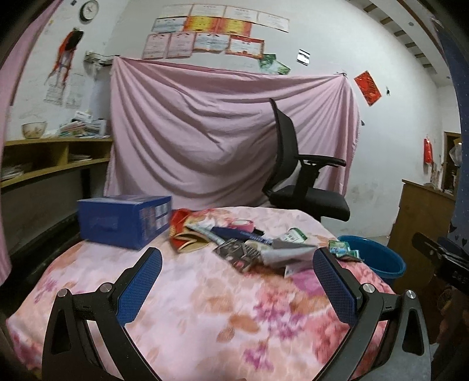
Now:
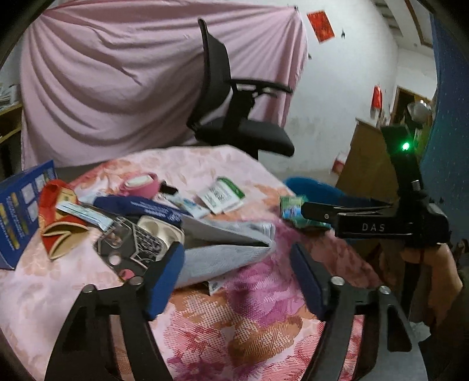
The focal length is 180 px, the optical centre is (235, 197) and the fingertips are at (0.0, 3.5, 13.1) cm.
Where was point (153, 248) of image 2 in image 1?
[255, 254]
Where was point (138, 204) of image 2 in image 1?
[244, 233]
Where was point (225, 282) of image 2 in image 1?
[293, 274]
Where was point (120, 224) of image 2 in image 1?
[233, 242]
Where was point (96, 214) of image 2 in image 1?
[214, 235]
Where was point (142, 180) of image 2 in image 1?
[243, 223]
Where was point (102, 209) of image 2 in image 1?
[218, 234]
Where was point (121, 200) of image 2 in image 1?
[232, 230]
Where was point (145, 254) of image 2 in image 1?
[250, 256]
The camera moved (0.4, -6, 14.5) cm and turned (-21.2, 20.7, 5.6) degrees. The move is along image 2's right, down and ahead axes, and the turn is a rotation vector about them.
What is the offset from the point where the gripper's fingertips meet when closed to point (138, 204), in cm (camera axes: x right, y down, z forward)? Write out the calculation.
Match in image 1: (244, 233)
Lens distortion: too large to triangulate
Depth ~ 17.6 cm
Right of the camera ~ -10.5 cm
Down from the camera ~ 0.7 cm
Offset = (right, down, depth) - fingertips = (-10.5, 0.7, 17.6) - (0.0, 3.5, 13.1) = (-10.5, -2.8, 4.5) cm
Would closing now pinch that exact spot? no
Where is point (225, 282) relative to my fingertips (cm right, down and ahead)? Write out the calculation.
Match in image 1: (293, 274)
Lens distortion: large, but it has little effect on this depth
Without the rotation = (293, 274) rotated by (21.2, -20.7, -5.6) degrees = (227, 199)
Parallax in y = 199 - 282 = -83 px
Pixels from centre = 199 - 197 = 2 px
Depth = (focal length * move down - pixels from centre * move ahead) / parallax = (180 * (-6) - 2 * 14.5) / (-83) = (-1080 - 29) / (-83) = -1109 / (-83) = 13.4 cm
Right of the camera ~ -0.7 cm
Down from the camera ~ 6.9 cm
Offset = (right, down, depth) - fingertips = (-0.7, 6.9, 13.4) - (0.0, 3.5, 13.1) = (-0.7, 3.4, 0.3) cm
Would closing now pinch that exact spot? no
